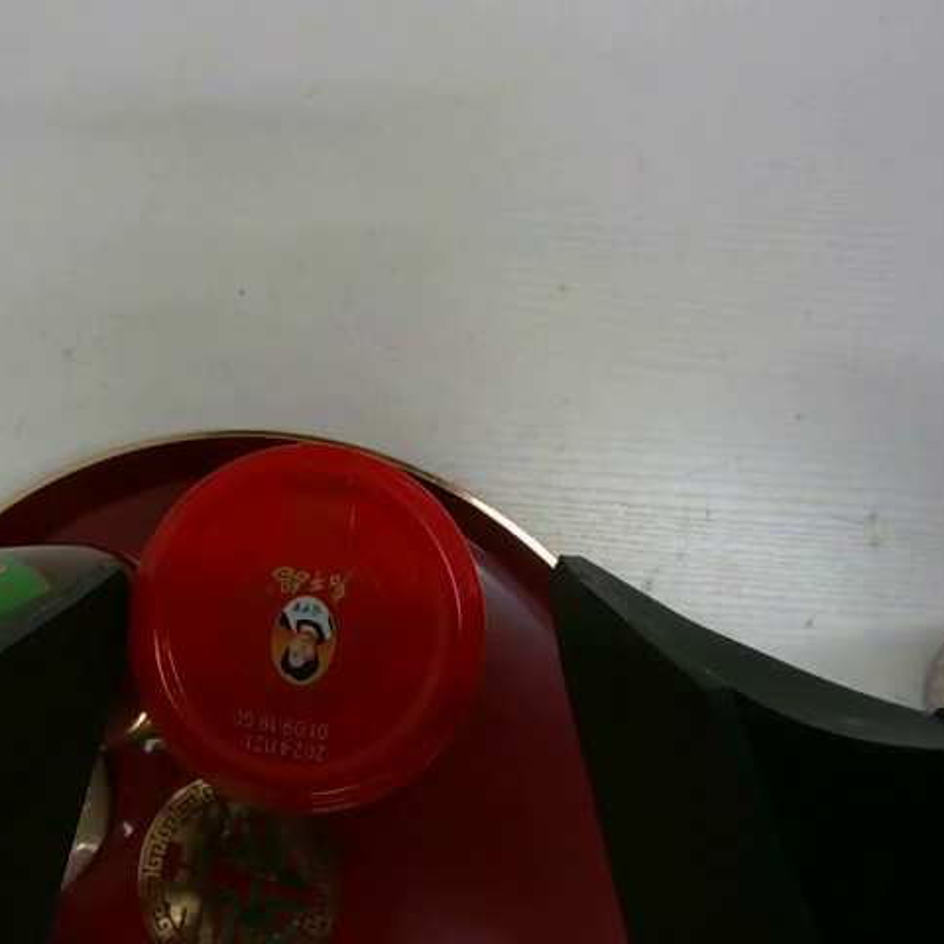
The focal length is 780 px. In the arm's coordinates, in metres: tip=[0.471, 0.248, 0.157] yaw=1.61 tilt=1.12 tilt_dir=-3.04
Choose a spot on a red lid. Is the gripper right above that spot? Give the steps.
Red lid: at (305, 634)
Spot straight below the gripper: (337, 579)
Offset right in the picture: about -0.004 m
Offset up in the picture: about -0.011 m
Picture right, in the arm's axes = (cos(yaw), sin(yaw)) = (cos(1.61), sin(1.61)) = (-0.039, 0.999)
Picture up, in the arm's axes = (-sin(yaw), cos(yaw)) = (-0.999, -0.039)
Move = offset right * picture right + offset up * picture up = -0.004 * (-0.039, 0.999) + (-0.011) * (-0.999, -0.039) = (0.011, -0.004) m
New position = tip + move = (0.471, 0.248) + (0.011, -0.004) = (0.482, 0.244) m
Distance to move = sqrt(0.011^2 + (-0.004)^2) = 0.012 m
Lined up (within 0.02 m)? 0.012 < 0.02, so yes
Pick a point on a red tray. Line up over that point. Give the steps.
Red tray: at (484, 854)
Spot straight below the gripper: (337, 579)
Offset right in the picture: about 0.026 m
Offset up in the picture: about -0.077 m
Picture right, in the arm's axes = (cos(yaw), sin(yaw)) = (cos(1.61), sin(1.61)) = (-0.039, 0.999)
Picture up, in the arm's axes = (-sin(yaw), cos(yaw)) = (-0.999, -0.039)
Move = offset right * picture right + offset up * picture up = 0.026 * (-0.039, 0.999) + (-0.077) * (-0.999, -0.039) = (0.076, 0.029) m
New position = tip + move = (0.471, 0.248) + (0.076, 0.029) = (0.547, 0.277) m
Distance to move = sqrt(0.076^2 + 0.029^2) = 0.081 m
Lined up before moving (within 0.02 m)? 0.081 >= 0.02, so no
